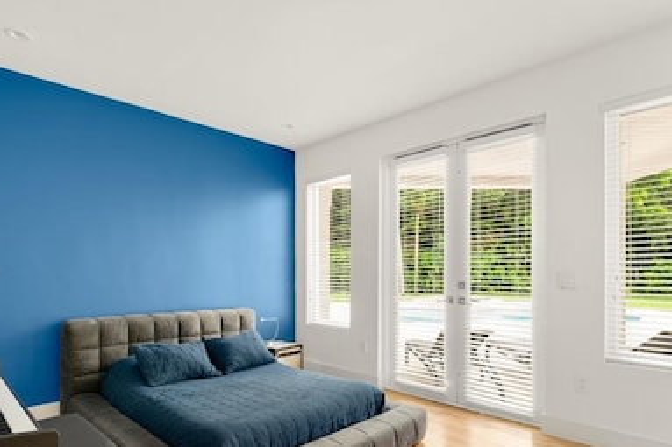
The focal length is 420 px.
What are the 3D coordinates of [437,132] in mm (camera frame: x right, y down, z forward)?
(952, -817, 4056)

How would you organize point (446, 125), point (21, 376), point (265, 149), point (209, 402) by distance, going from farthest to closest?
1. point (265, 149)
2. point (446, 125)
3. point (21, 376)
4. point (209, 402)

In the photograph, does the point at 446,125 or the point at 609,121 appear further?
the point at 446,125

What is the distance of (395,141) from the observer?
14.5 ft

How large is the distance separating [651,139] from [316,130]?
9.93 ft

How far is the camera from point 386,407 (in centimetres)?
305

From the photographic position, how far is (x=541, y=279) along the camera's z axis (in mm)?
3287

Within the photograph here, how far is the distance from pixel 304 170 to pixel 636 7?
3.52 m

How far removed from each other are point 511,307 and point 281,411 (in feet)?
6.88

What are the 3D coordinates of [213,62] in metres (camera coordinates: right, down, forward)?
(-0.90, -1.15, 3.25)

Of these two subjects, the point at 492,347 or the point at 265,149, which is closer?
the point at 492,347

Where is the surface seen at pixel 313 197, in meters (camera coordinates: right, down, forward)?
(-0.28, -0.29, 5.30)

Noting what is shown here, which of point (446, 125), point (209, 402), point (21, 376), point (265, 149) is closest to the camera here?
point (209, 402)

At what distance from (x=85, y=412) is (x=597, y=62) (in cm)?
437

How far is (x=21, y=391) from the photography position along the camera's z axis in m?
3.14

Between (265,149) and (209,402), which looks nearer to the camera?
(209,402)

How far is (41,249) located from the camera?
11.1 ft

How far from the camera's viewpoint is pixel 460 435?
10.0ft

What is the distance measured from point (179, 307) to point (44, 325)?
1.14 metres

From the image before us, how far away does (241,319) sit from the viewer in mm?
4364

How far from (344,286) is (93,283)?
8.24 ft

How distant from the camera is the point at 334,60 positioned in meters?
3.26

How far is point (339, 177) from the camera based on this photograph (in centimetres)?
499
